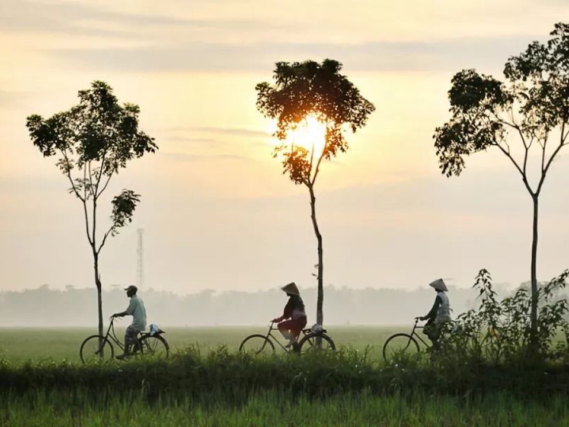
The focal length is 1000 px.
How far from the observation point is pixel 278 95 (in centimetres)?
3391

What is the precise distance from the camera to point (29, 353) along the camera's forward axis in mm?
45532

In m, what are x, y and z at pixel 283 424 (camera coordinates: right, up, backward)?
(-0.03, -3.78, -17.99)

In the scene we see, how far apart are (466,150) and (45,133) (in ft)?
47.4

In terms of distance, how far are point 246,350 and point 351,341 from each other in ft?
152

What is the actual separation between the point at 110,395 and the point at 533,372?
9.22 meters

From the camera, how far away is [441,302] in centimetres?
2438

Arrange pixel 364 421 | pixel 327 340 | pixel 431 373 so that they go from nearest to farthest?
pixel 364 421 < pixel 431 373 < pixel 327 340

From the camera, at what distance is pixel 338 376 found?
878 inches

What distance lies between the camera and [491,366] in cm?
2222

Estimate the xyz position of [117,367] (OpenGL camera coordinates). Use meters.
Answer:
(-3.89, -3.59, -23.24)

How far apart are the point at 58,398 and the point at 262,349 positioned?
557 centimetres

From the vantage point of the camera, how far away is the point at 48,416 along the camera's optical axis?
1890 centimetres

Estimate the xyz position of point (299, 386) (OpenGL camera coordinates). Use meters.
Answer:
(0.33, -3.82, -22.15)

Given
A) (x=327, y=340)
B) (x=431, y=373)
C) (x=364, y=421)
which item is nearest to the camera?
(x=364, y=421)

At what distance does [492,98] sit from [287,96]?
22.3 ft

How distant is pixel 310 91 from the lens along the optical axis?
33.6 meters

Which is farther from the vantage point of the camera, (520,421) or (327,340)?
(327,340)

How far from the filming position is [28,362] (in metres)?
23.6

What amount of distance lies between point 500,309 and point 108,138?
55.7 ft

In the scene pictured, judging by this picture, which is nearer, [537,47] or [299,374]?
[299,374]

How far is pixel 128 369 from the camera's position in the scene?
23.0 meters

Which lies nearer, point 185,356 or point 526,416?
point 526,416
